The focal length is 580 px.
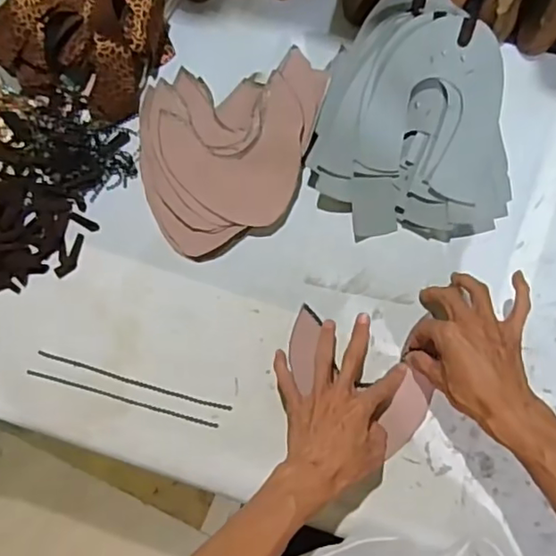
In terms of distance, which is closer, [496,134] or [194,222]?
[496,134]

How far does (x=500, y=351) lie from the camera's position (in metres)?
0.526

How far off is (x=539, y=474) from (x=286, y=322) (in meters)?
0.302

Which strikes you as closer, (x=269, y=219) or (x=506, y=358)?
(x=506, y=358)

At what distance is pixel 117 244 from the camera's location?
705 mm

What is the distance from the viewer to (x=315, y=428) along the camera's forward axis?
0.538 metres

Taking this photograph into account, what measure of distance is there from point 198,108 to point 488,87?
31.8cm

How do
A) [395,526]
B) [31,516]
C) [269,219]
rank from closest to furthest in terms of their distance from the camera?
1. [395,526]
2. [269,219]
3. [31,516]

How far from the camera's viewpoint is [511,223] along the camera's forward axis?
645mm

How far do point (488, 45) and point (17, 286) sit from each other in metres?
0.582

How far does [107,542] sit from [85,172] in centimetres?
115.1

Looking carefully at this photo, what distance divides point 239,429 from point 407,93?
39.8 cm

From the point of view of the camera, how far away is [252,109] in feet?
2.242

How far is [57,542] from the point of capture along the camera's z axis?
146.6 cm

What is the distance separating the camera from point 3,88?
0.711 m

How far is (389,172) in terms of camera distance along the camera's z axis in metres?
0.640

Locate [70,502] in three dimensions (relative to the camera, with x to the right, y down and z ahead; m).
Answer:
(-0.544, 0.590, 1.487)

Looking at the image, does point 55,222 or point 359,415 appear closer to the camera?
point 359,415

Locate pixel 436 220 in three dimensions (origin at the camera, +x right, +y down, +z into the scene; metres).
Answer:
(0.171, -0.060, 0.633)

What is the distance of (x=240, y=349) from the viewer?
2.167ft

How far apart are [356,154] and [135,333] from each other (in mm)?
322

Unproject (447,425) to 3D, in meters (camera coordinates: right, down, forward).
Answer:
(0.182, 0.159, 0.618)

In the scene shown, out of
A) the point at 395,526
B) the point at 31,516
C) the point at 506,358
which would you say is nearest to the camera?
the point at 506,358
